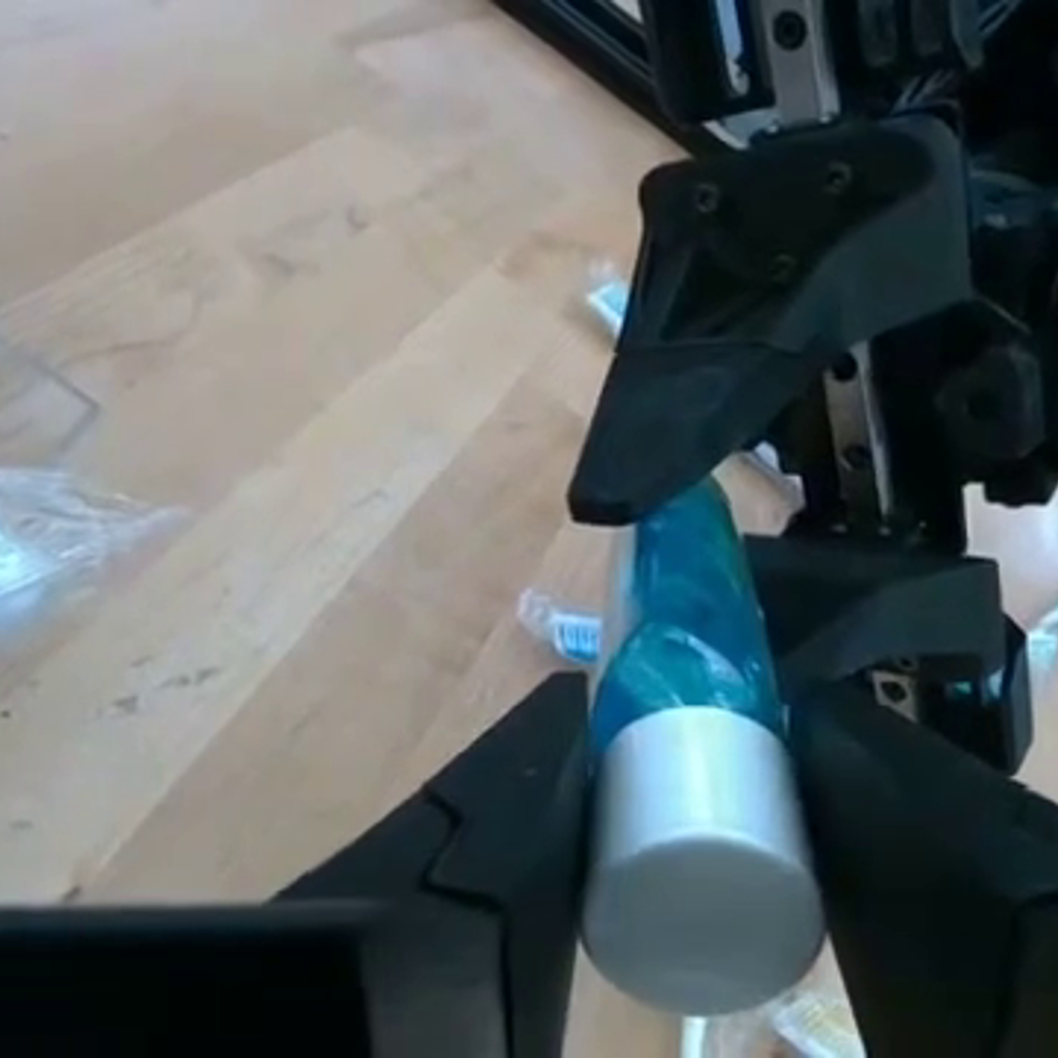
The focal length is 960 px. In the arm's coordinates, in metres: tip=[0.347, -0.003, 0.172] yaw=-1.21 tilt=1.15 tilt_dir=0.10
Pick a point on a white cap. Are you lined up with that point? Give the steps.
White cap: pixel (703, 915)
Going straight down, the gripper lands at: (686, 704)
Error right in the image ~ -0.007 m
Error up in the image ~ -0.028 m
Image right, in the arm's axes = (cos(yaw), sin(yaw)) = (cos(-1.21), sin(-1.21)) = (0.353, -0.936)
Image up, in the arm's axes = (-sin(yaw), cos(yaw)) = (0.936, 0.353)
Move = error right * image right + error up * image up = -0.007 * (0.353, -0.936) + (-0.028) * (0.936, 0.353) = (-0.029, -0.003) m
New position = tip + move = (0.347, -0.003) + (-0.029, -0.003) = (0.318, -0.006) m
Distance to move = sqrt((-0.029)**2 + (-0.003)**2) = 0.029 m
Lined up (within 0.02 m)? 0.029 >= 0.02, so no
